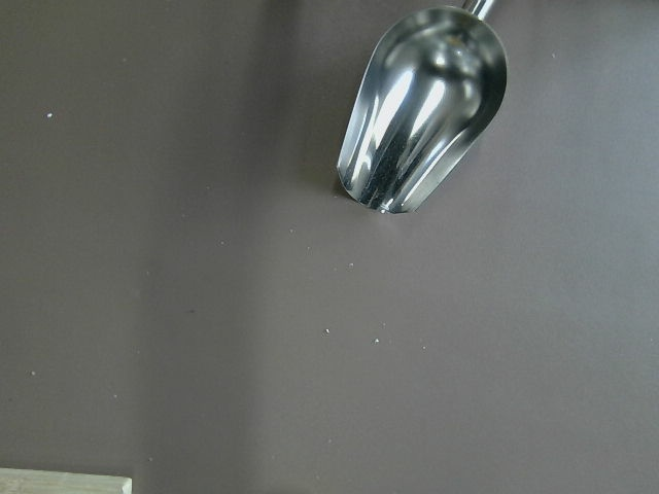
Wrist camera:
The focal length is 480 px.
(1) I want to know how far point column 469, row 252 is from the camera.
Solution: approximately 14.7 inches
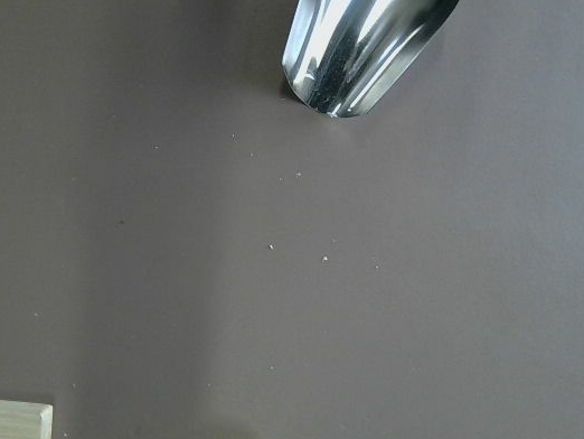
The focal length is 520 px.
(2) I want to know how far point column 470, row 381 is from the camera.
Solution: approximately 14.9 inches
